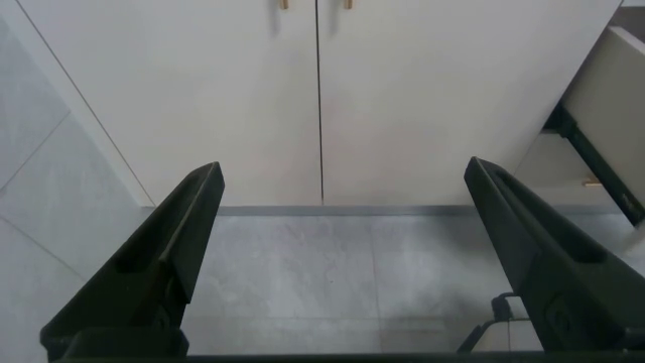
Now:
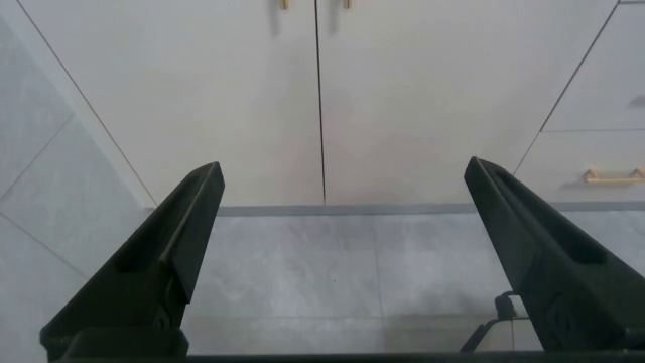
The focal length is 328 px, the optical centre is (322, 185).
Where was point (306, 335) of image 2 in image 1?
[303, 336]
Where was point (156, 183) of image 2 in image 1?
[153, 181]
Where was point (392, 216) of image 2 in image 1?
[390, 217]
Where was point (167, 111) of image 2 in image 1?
[165, 110]
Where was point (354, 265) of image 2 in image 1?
[351, 266]
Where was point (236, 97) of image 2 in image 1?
[235, 96]
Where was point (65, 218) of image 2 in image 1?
[60, 216]
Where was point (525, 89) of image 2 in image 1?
[524, 91]
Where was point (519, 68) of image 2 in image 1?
[518, 70]
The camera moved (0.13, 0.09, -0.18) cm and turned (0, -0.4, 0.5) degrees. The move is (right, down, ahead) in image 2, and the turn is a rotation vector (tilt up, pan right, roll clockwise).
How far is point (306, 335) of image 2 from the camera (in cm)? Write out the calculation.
Match in image 1: (303, 336)
Lens distortion: small
With the camera's turn undone = (303, 336) rotated by (0, 0.4, -0.5) degrees = (307, 336)
Parallax in x = 307 - 306 = 1 px, too small to triangulate
Depth: about 70.3 cm
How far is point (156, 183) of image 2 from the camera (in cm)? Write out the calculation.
Match in image 1: (153, 181)
Lens distortion: small
With the camera's turn undone = (153, 181) rotated by (0, 0.4, -0.5) degrees = (156, 182)
Parallax in y = 182 - 183 = -1 px, too small to triangulate
Depth: about 69.4 cm
